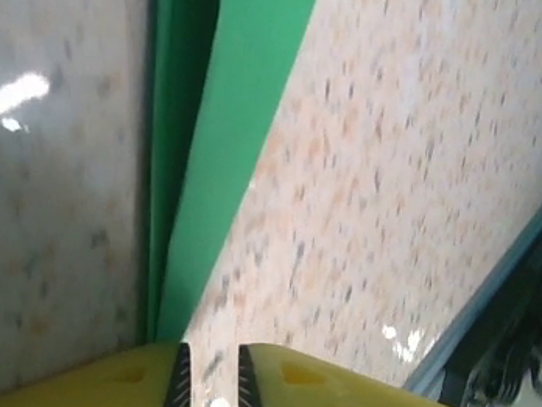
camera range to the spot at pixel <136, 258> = 0.08 m
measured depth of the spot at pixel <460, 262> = 0.22 m
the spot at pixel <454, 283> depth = 0.23 m
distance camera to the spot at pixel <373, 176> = 0.14 m
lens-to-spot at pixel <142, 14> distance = 0.07 m
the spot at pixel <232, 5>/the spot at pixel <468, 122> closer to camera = the spot at pixel <232, 5>
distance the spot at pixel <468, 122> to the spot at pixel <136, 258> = 0.12 m
